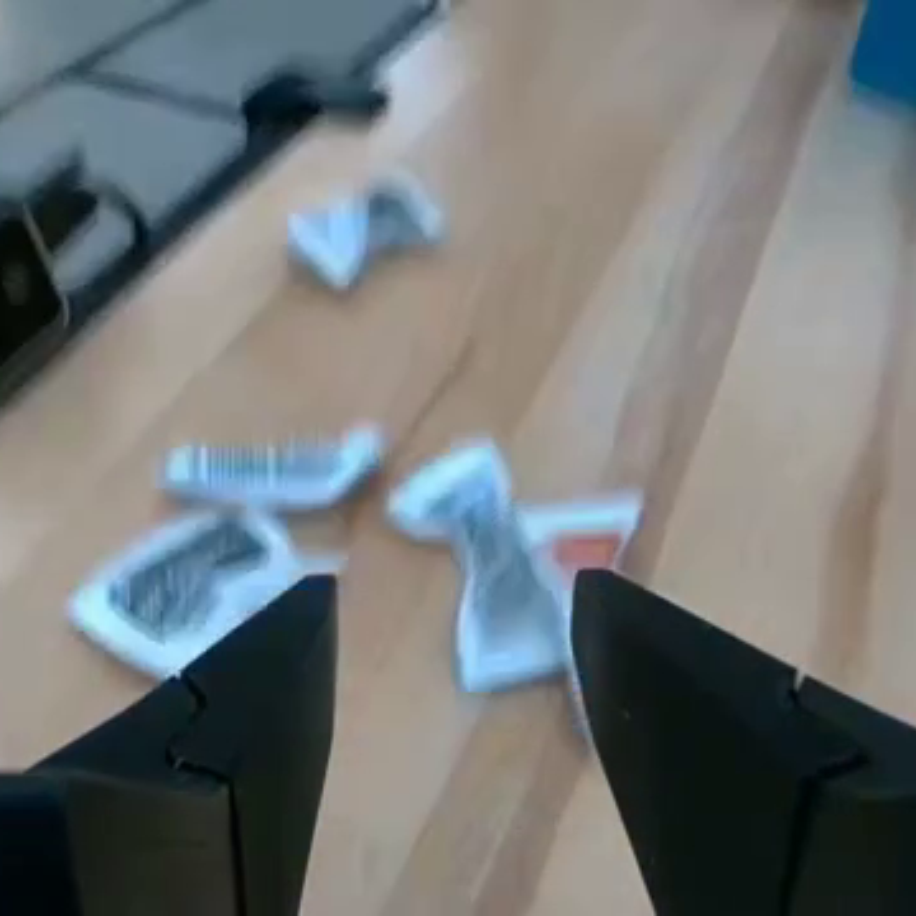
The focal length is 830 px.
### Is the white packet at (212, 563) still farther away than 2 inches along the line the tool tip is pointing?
Yes.

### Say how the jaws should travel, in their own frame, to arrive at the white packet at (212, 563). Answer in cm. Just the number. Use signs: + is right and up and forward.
[-4.9, -3.6, 7.9]

